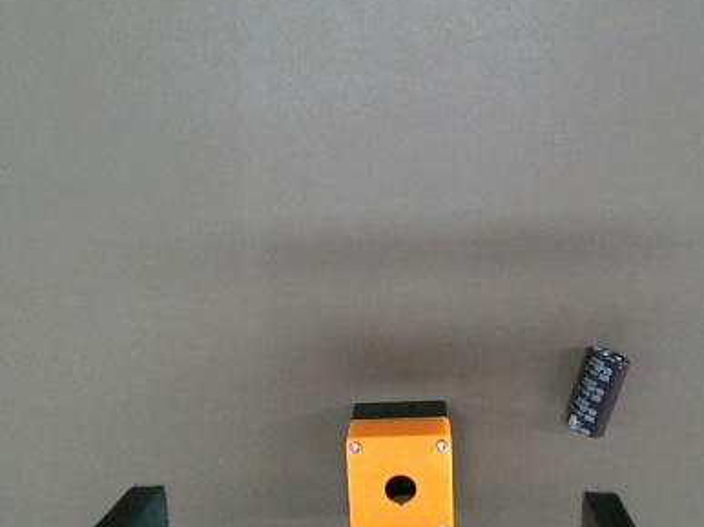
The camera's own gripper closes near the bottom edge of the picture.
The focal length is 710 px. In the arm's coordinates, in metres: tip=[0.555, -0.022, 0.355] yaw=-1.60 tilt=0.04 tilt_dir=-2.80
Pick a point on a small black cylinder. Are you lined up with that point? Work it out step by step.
Small black cylinder: at (597, 391)
Where the gripper would land: (401, 260)
Gap right in the picture ≈ 0.141 m
Gap up in the picture ≈ -0.095 m
Picture right, in the arm's axes = (cos(yaw), sin(yaw)) = (cos(-1.60), sin(-1.60)) = (-0.029, -1.000)
Picture up, in the arm's axes = (-sin(yaw), cos(yaw)) = (1.000, -0.029)
Move = gap right × picture right + gap up × picture up = 0.141 × (-0.029, -1.000) + (-0.095) × (1.000, -0.029) = (-0.099, -0.138) m
Goal = tip + move = (0.555, -0.022) + (-0.099, -0.138) = (0.456, -0.160) m
Distance to move = √((-0.099)² + (-0.138)²) = 0.170 m
Lined up (within 0.02 m)? 0.170 ≥ 0.02, so no
